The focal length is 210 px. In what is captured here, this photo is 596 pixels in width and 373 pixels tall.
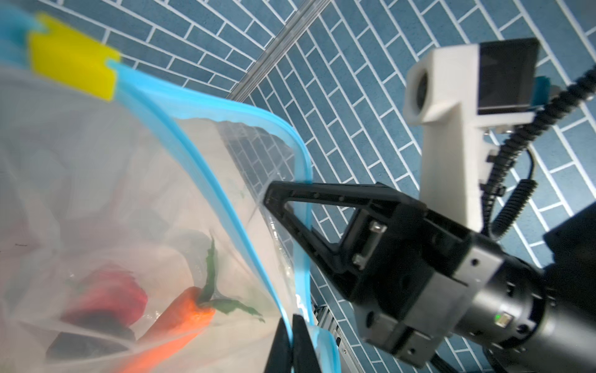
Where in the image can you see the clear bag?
(97,194)

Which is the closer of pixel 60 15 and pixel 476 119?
pixel 476 119

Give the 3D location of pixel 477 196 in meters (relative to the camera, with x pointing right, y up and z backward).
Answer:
(0.094, 0.003, -0.104)

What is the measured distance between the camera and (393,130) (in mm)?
535

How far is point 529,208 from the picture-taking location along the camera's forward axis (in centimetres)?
45.3

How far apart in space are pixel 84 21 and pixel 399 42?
0.620 metres

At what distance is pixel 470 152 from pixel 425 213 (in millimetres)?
35

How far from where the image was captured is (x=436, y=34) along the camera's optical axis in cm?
46.3

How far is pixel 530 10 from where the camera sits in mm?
399

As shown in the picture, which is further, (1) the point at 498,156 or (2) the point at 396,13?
(2) the point at 396,13

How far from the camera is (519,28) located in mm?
409

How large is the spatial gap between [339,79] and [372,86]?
9.0 centimetres

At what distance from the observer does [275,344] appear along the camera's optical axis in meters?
0.075

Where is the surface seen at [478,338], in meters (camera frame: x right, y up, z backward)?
(0.105, -0.069, -0.115)

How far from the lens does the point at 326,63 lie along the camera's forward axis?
576mm

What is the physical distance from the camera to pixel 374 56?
0.522 meters

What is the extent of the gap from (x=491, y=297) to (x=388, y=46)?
580 millimetres

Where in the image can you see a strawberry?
[109, 300]

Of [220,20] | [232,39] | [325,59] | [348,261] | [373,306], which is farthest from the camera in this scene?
[325,59]
